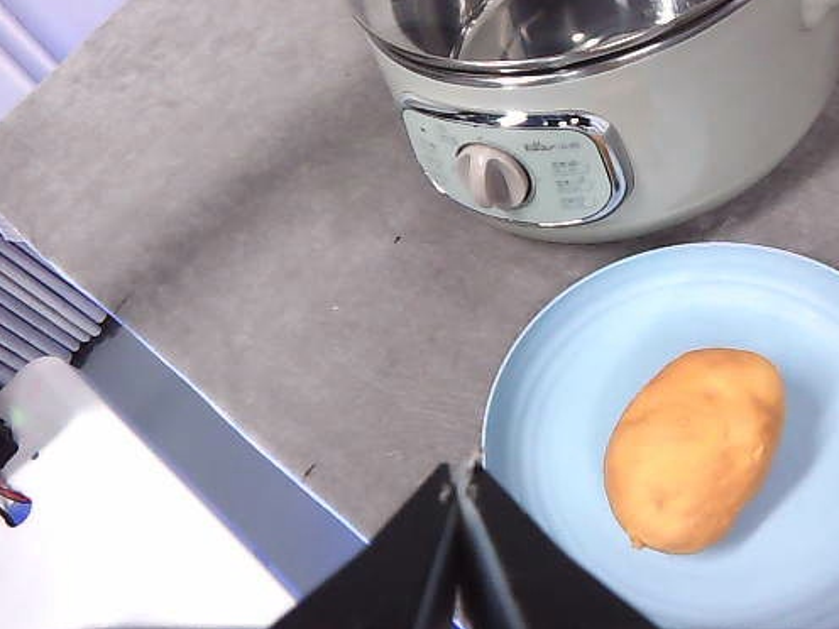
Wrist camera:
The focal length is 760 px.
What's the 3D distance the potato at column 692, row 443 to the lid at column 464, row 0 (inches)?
about 11.3 inches
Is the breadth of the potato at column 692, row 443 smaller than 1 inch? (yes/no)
no
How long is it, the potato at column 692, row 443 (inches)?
about 3.6 inches
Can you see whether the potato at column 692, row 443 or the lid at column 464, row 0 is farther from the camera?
the lid
